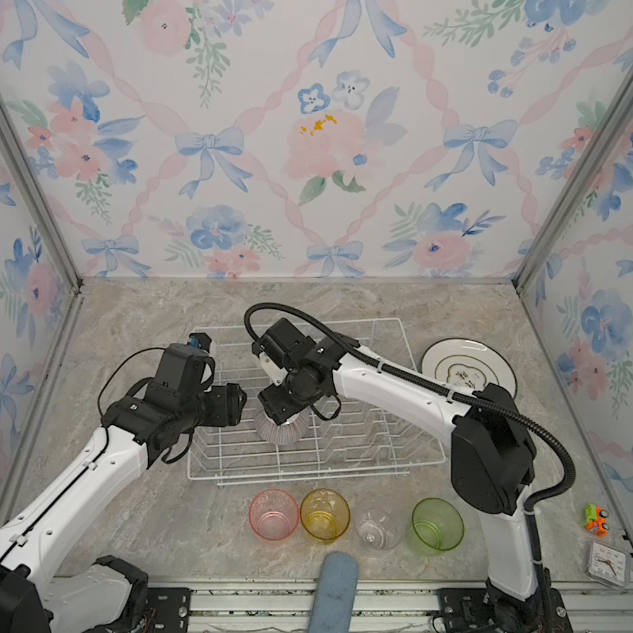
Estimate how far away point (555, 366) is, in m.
1.124
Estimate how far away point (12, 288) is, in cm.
99.1
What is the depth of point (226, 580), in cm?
80.6
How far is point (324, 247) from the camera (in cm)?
119.6
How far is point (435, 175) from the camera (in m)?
1.036
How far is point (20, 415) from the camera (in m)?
1.031
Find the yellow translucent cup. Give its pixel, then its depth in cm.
(324, 512), 84.9 cm
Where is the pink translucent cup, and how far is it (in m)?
(274, 514), 0.853 m
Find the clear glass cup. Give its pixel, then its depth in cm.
(381, 527), 83.4 cm
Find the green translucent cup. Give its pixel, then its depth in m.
(436, 526), 0.837 m
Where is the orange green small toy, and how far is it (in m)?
(595, 516), 0.832 m
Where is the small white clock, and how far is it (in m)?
(600, 563), 0.789 m
